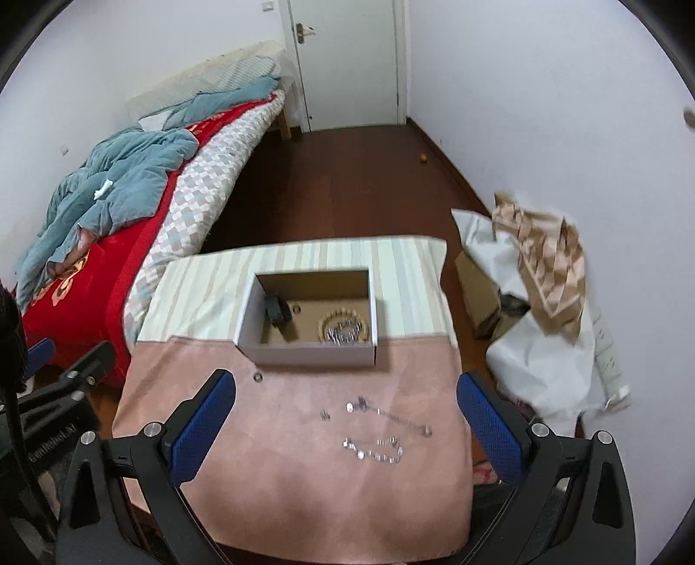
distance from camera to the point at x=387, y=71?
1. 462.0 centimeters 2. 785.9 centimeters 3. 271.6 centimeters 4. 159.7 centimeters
4
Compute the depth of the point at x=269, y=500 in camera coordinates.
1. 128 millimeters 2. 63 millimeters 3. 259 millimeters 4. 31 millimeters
3
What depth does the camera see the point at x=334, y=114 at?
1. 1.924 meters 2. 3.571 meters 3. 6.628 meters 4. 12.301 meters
1
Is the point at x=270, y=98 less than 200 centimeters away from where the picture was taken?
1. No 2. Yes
2
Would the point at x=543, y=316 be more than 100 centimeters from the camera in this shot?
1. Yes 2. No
2
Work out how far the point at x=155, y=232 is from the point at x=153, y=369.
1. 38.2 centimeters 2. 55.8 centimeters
1
